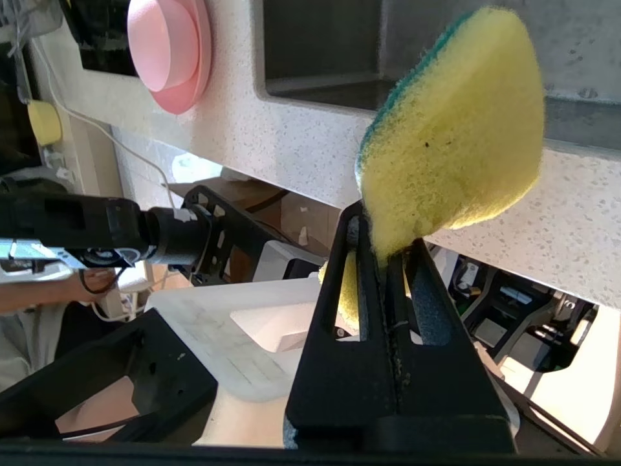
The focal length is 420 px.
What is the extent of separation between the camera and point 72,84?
3.235 feet

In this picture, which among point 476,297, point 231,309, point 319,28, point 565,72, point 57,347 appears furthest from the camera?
point 57,347

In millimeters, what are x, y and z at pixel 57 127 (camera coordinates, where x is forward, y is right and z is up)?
(1155, -677, 283)

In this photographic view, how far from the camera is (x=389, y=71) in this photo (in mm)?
605

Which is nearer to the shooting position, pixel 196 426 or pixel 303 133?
pixel 196 426

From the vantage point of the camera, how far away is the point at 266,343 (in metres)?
0.403

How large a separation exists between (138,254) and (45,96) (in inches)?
32.78

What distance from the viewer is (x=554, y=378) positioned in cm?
94.4

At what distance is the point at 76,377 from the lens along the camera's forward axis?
28.6 centimetres

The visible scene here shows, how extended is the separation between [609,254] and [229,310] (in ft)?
0.930

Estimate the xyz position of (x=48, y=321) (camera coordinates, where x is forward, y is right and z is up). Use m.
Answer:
(1.330, -0.807, -0.275)

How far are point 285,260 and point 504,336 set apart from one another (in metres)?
0.589

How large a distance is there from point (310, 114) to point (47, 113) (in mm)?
993

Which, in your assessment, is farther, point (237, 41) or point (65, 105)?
point (65, 105)

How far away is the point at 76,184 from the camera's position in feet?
3.992

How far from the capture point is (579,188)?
10.45 inches

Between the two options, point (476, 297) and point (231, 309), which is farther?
point (476, 297)

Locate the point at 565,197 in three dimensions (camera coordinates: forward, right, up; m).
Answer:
(0.274, 0.175, 0.024)

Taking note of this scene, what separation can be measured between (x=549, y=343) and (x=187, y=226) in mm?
921

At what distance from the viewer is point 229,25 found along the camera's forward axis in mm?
500

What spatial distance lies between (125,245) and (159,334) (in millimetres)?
293

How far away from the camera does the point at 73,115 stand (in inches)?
42.48

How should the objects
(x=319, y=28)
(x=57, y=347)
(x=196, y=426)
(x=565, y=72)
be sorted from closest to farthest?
(x=196, y=426)
(x=565, y=72)
(x=319, y=28)
(x=57, y=347)
